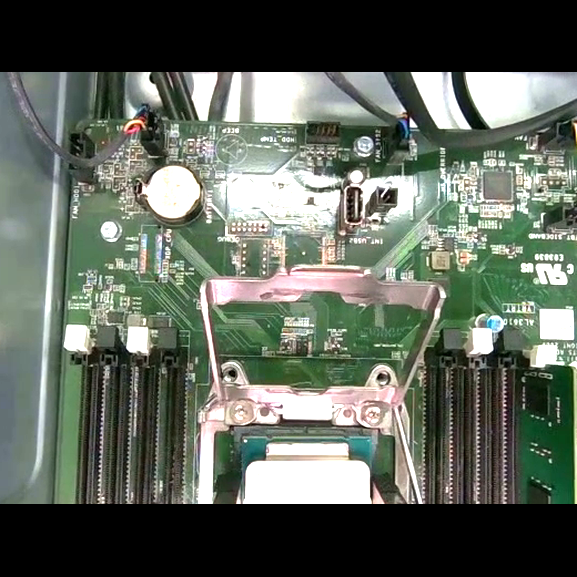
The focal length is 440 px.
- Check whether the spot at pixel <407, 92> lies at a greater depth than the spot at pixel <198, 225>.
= nope
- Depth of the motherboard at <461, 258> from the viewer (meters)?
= 0.166
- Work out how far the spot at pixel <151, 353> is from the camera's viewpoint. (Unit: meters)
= 0.154
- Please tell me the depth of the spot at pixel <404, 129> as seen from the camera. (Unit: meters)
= 0.153
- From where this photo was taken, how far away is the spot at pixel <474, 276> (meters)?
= 0.167
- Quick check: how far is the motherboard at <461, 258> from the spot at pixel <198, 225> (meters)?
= 0.099
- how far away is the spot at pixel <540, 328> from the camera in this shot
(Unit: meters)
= 0.166
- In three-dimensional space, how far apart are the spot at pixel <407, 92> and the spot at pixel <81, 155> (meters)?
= 0.114
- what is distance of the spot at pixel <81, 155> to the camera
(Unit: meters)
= 0.159
